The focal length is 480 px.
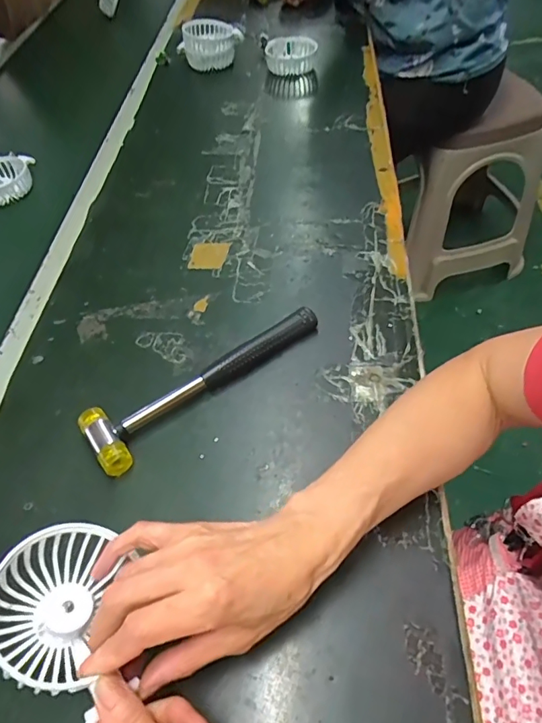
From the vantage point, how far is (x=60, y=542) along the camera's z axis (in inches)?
12.19

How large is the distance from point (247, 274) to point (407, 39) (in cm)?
81.7

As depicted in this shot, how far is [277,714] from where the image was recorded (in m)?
0.302

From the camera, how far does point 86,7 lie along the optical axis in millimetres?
1159

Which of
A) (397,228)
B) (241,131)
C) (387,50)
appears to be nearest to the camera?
(397,228)

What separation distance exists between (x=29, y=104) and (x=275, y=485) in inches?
48.16

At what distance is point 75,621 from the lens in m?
0.287

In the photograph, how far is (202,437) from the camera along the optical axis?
1.389 feet

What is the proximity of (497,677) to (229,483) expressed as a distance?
0.804ft

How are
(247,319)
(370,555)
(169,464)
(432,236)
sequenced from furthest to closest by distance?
(432,236) > (247,319) > (169,464) > (370,555)

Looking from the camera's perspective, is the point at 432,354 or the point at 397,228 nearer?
the point at 397,228

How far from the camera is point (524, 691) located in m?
0.347

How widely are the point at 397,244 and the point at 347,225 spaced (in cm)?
6.7

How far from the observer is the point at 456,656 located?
31.1 cm

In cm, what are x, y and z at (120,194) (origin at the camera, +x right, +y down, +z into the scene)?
(-20.3, -22.5, 64.7)

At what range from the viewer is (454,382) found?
1.198 ft

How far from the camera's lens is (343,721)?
29.7cm

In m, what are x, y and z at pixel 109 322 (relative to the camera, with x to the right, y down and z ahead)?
(-0.173, -0.042, 0.514)

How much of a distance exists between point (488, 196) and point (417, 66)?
68.1 centimetres

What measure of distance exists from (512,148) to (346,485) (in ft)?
3.850

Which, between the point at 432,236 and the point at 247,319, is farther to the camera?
the point at 432,236

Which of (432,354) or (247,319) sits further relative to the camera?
(432,354)

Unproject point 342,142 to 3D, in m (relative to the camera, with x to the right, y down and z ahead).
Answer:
(0.104, -0.318, 0.696)
